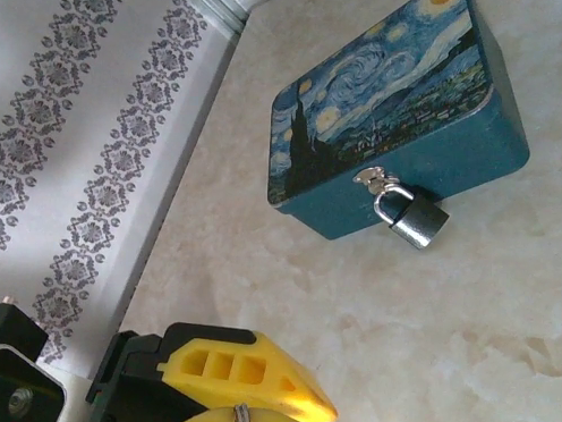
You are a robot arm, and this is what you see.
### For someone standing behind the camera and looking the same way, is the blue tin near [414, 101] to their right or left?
right

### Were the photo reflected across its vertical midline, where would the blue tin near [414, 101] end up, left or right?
left

